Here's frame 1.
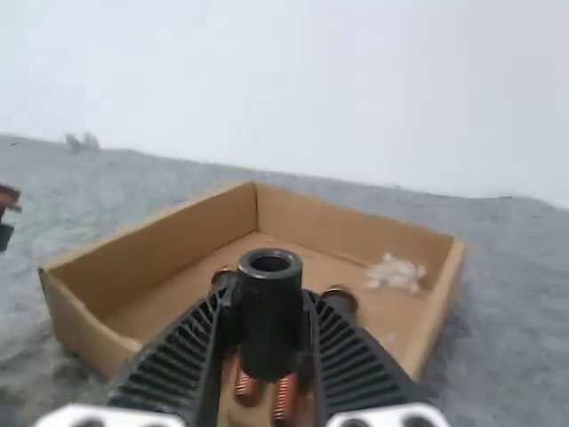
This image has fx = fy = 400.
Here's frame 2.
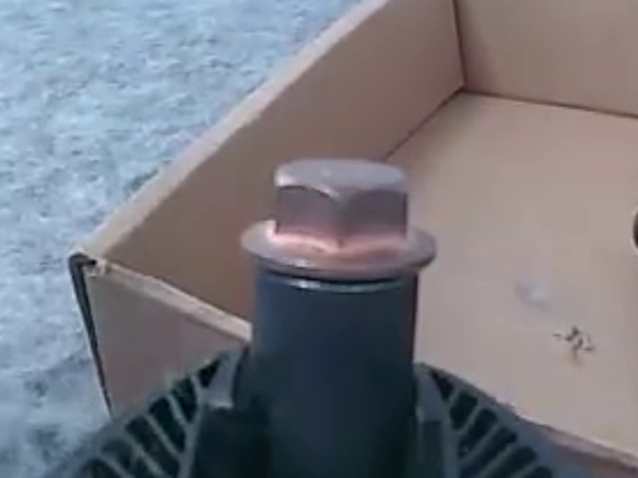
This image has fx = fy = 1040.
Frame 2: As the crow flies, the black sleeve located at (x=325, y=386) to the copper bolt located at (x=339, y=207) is 0.019 m.
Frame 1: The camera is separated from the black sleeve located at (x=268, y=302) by 0.110 m.
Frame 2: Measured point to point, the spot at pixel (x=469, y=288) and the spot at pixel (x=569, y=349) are 0.028 m apart.
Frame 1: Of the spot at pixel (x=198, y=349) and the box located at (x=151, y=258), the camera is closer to the spot at pixel (x=198, y=349).
